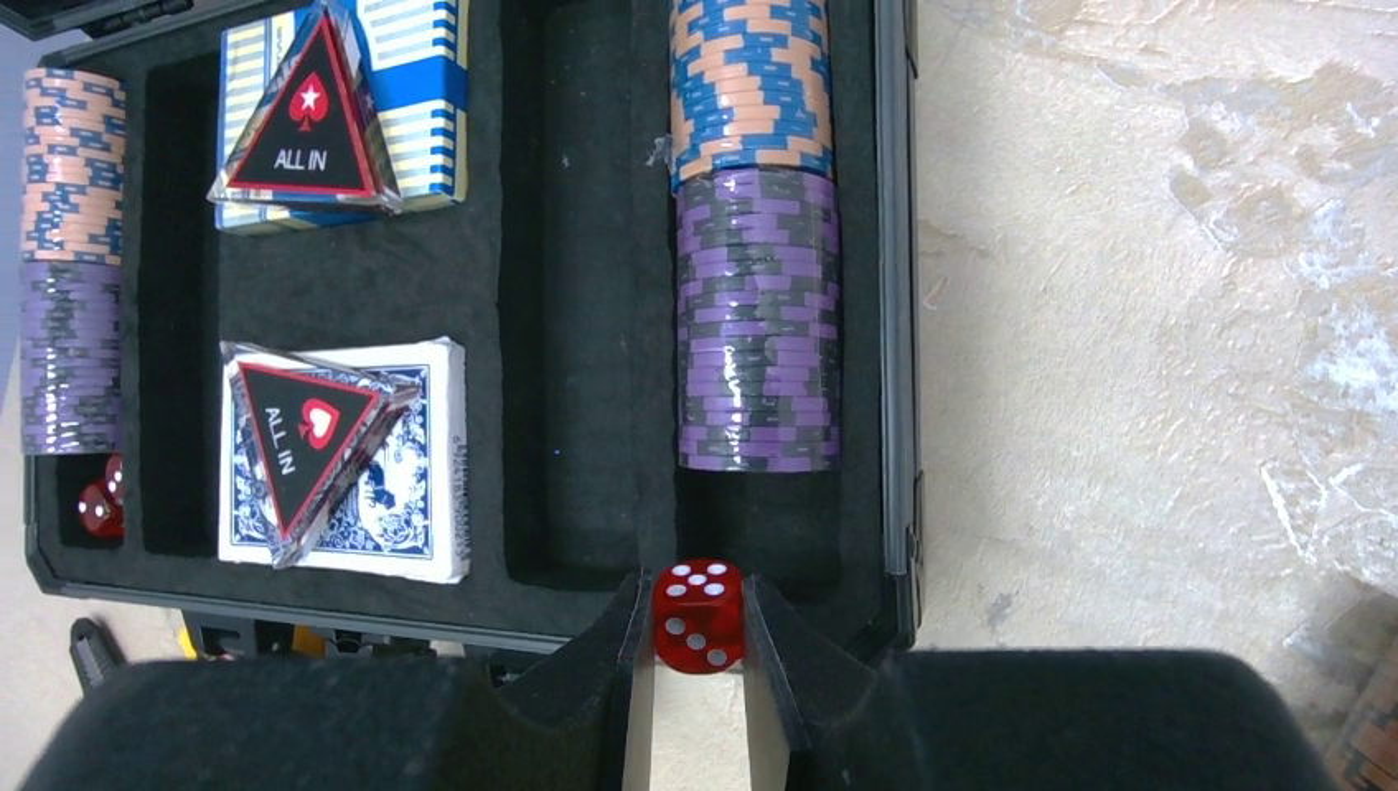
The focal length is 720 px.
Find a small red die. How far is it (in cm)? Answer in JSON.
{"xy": [99, 511], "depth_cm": 26.8}
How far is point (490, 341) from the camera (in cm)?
19.8
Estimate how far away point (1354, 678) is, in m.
0.175
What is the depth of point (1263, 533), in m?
0.181
